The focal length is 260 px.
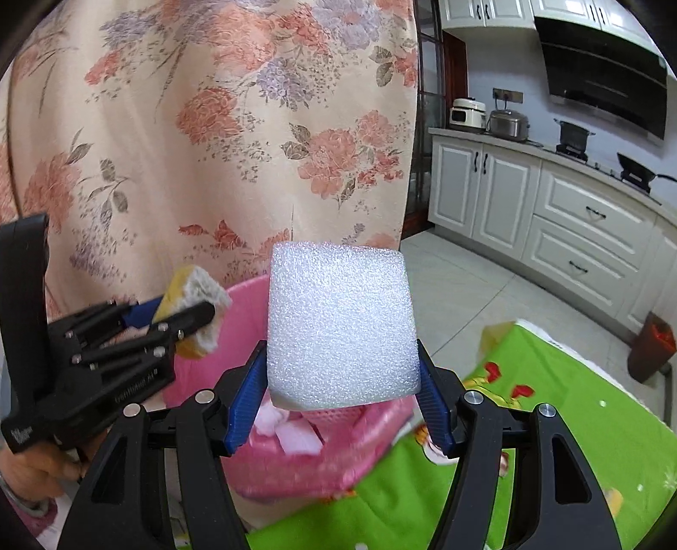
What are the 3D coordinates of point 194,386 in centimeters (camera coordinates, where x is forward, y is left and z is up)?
(22.9, 15.1, -11.6)

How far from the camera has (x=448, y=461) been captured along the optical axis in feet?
0.580

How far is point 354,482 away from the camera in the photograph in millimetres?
158

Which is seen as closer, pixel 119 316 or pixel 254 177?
pixel 119 316

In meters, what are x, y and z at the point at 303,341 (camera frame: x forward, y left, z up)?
(0.094, 0.013, -0.024)

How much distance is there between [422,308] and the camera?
49.20 inches

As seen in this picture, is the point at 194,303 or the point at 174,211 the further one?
the point at 174,211

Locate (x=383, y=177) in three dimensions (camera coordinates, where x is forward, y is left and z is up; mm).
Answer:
(447, -81, 175)

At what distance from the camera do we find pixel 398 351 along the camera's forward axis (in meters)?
0.100

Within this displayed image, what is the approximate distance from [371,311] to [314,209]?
1.024ft

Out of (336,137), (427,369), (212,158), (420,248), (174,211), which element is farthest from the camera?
(420,248)

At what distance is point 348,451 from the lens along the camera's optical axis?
0.463 feet

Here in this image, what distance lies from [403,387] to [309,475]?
0.097m

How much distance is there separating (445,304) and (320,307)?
50.82 inches

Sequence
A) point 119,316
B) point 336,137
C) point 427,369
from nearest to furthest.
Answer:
point 427,369
point 119,316
point 336,137

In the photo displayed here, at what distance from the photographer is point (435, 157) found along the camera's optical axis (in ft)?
5.144

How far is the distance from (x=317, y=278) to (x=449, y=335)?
114.2cm

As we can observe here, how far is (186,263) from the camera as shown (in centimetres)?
32.2

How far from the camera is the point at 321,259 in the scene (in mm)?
110

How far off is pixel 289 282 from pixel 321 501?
0.649ft

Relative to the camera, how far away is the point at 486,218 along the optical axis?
1.438m

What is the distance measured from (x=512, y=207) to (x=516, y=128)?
54.0 cm
